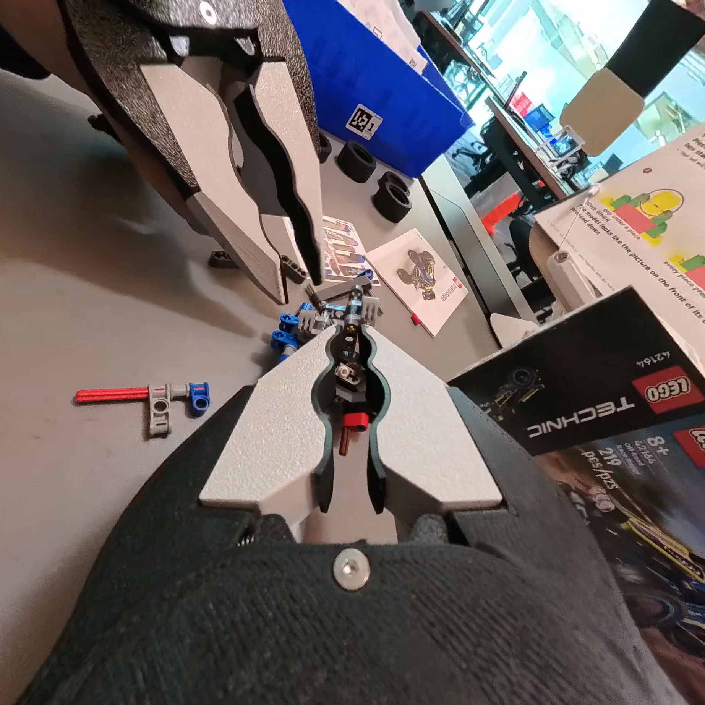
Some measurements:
Which one is closer up, the point at [58, 495] or the point at [444, 252]? -> The point at [58, 495]
Which one is closer up, the point at [545, 49] or the point at [259, 175]? -> The point at [259, 175]
Which one is closer up, the point at [14, 25] or the point at [655, 485]? -> The point at [14, 25]
How far away from the viewer does the point at [565, 388] sit? -> 0.188 m
how far away is the point at [259, 175] from the point at [545, 49] -> 6.439 m
distance the point at [14, 25] and the point at [58, 495] -> 0.181 m
